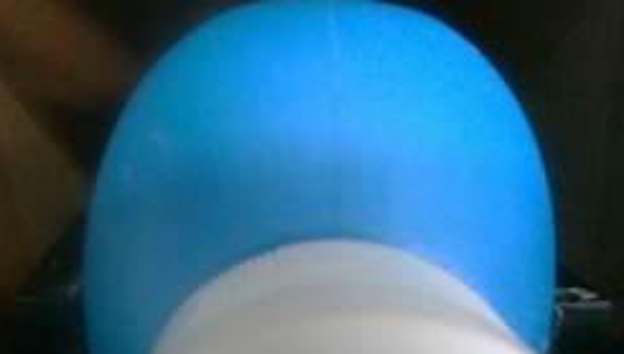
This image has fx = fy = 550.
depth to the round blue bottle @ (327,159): 3.1in
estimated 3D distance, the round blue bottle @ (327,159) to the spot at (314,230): 0.4in
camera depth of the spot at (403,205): 3.1in
